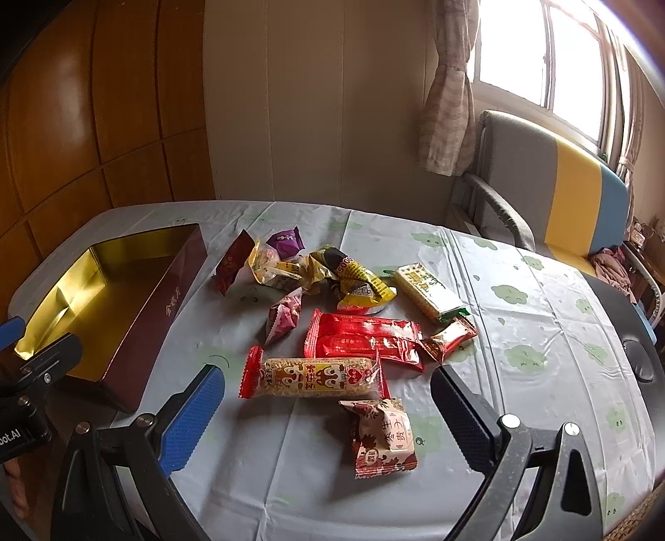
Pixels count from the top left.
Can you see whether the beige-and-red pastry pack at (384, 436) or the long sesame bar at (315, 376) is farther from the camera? The long sesame bar.
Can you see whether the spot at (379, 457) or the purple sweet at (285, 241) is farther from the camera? The purple sweet at (285, 241).
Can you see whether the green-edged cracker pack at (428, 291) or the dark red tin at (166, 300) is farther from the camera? The green-edged cracker pack.
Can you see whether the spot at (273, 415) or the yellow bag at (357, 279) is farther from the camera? The yellow bag at (357, 279).
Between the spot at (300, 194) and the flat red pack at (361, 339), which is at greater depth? The spot at (300, 194).
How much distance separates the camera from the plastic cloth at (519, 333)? 25.7 centimetres.
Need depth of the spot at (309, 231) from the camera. 41.6 centimetres.
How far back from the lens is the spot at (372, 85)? 91.4 centimetres.
